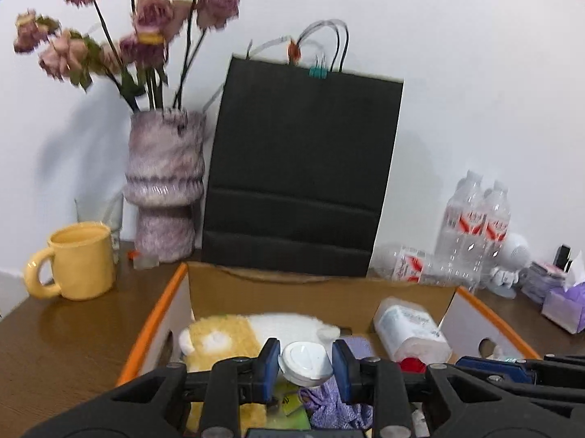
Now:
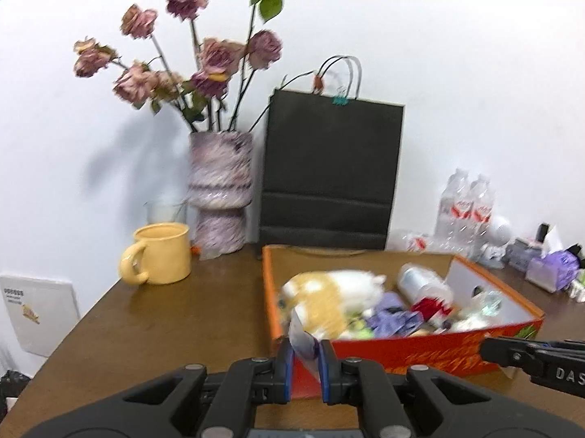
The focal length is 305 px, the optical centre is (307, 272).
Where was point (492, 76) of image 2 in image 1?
[516, 66]
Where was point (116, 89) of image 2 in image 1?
[41, 62]
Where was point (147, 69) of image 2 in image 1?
[76, 37]
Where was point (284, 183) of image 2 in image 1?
[237, 176]
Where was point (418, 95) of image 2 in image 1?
[420, 79]
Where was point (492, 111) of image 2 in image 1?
[513, 106]
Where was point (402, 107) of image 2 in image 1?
[399, 84]
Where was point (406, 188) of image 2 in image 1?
[403, 192]
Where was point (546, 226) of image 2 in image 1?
[567, 248]
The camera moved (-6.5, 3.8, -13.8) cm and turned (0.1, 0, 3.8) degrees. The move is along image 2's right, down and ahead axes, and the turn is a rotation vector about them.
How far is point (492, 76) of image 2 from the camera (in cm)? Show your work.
Same point in image 1: (516, 66)
Lens distortion: too large to triangulate
Depth: about 56.1 cm
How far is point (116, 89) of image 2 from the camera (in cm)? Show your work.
Same point in image 1: (41, 62)
Lens distortion: too large to triangulate
Depth: about 33.5 cm
